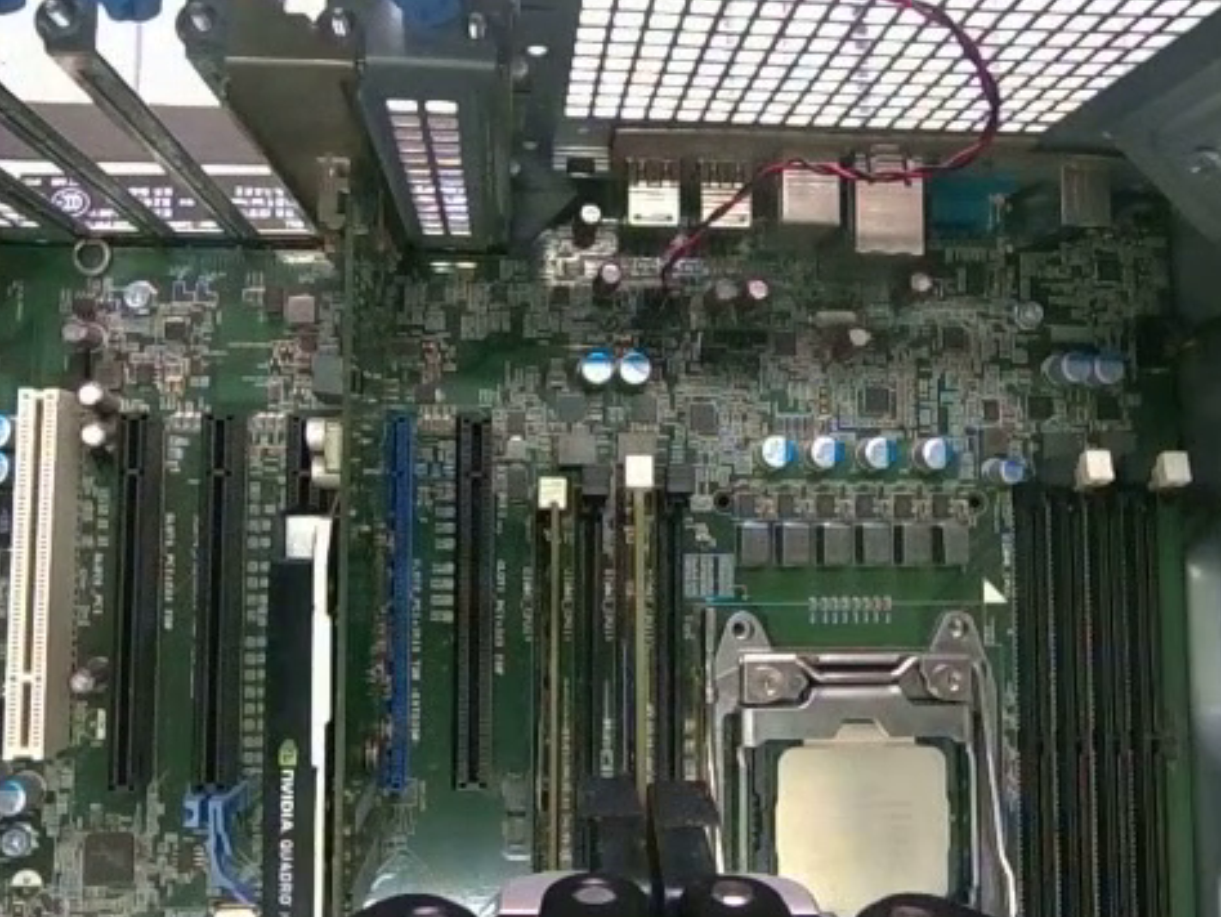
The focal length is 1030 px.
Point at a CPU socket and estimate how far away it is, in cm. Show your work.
Position in the image: (861, 794)
Opposite edges: (709, 767), (997, 762)
Size in pixels = sqrt((997 - 709)**2 + (767 - 762)**2) = 288 px
Real size ~ 7.4 cm
Depth = focal length * real size / size in pixels = 1030 * 7.4 / 288 = 26.5 cm
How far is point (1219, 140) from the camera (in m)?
0.20
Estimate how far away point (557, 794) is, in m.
0.25
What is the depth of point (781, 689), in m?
0.25
